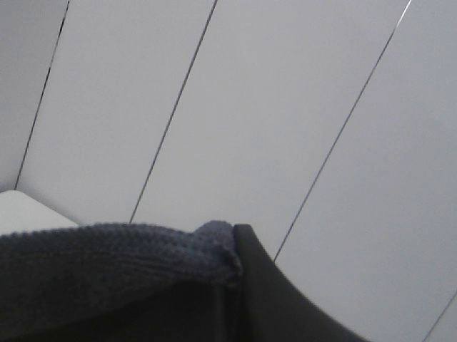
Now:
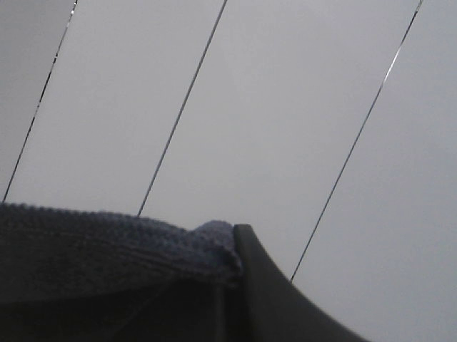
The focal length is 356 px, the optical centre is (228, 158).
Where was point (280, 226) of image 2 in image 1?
[279, 187]
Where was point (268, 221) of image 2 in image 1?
[268, 183]
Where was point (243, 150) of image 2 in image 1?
[246, 117]
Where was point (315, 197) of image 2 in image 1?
[312, 162]
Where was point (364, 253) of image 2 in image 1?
[353, 212]
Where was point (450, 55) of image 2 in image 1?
[450, 28]
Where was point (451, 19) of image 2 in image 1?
out of view
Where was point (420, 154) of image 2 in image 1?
[413, 125]
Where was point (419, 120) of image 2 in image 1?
[414, 92]
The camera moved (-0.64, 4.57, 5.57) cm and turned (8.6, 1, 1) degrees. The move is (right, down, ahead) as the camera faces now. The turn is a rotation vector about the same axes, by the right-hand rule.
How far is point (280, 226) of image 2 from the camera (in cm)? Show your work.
In image 1: (279, 187)
Lens distortion: small
Without the rotation = (279, 187) rotated by (-8.6, -1, -1) degrees = (275, 241)
Shift in y = 241 - 226 = 15 px
Pixels from centre = 241 - 158 = 83 px
Depth = (focal length * move down - pixels from centre * move ahead) / shift = (356 * 4.57 - 83 * 5.57) / 15 = (1626.92 - 462.31) / 15 = 1164.61 / 15 = 77.6 cm
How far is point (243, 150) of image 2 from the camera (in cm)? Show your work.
In image 1: (246, 117)
Lens distortion: small
Without the rotation = (246, 117) rotated by (-8.6, -1, -1) degrees = (239, 170)
Shift in y = 170 - 150 = 20 px
Pixels from centre = 170 - 158 = 12 px
Depth = (focal length * move down - pixels from centre * move ahead) / shift = (356 * 4.57 - 12 * 5.57) / 20 = (1626.92 - 66.84) / 20 = 1560.08 / 20 = 78.0 cm
